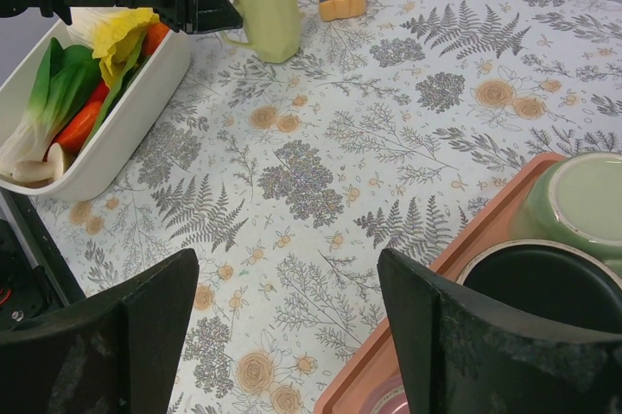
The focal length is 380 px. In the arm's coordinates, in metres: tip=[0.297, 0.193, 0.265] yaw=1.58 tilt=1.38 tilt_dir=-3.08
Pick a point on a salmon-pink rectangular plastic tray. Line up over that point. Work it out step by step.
Salmon-pink rectangular plastic tray: at (371, 366)
Going straight down, the gripper lands at: (361, 347)
Gap right in the picture ≈ 0.009 m
Gap up in the picture ≈ -0.020 m
Picture right, in the arm's axes = (cos(yaw), sin(yaw)) = (cos(1.58), sin(1.58)) = (-0.009, 1.000)
Picture up, in the arm's axes = (-sin(yaw), cos(yaw)) = (-1.000, -0.009)
Move = gap right * picture right + gap up * picture up = 0.009 * (-0.009, 1.000) + (-0.020) * (-1.000, -0.009) = (0.020, 0.009) m
Target = tip + move = (0.297, 0.193) + (0.020, 0.009) = (0.317, 0.202) m
Length of the move = sqrt(0.020^2 + 0.009^2) = 0.022 m
Lined up before moving (within 0.02 m)? 0.022 >= 0.02, so no
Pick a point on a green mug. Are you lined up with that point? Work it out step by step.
Green mug: at (584, 209)
Going straight down, the gripper lands at: (361, 347)
Gap right in the picture ≈ 0.175 m
Gap up in the picture ≈ 0.068 m
Picture right, in the arm's axes = (cos(yaw), sin(yaw)) = (cos(1.58), sin(1.58)) = (-0.009, 1.000)
Picture up, in the arm's axes = (-sin(yaw), cos(yaw)) = (-1.000, -0.009)
Move = gap right * picture right + gap up * picture up = 0.175 * (-0.009, 1.000) + 0.068 * (-1.000, -0.009) = (-0.070, 0.174) m
Target = tip + move = (0.297, 0.193) + (-0.070, 0.174) = (0.227, 0.367) m
Length of the move = sqrt((-0.070)^2 + 0.174^2) = 0.188 m
Lined up (within 0.02 m)? 0.188 >= 0.02, so no
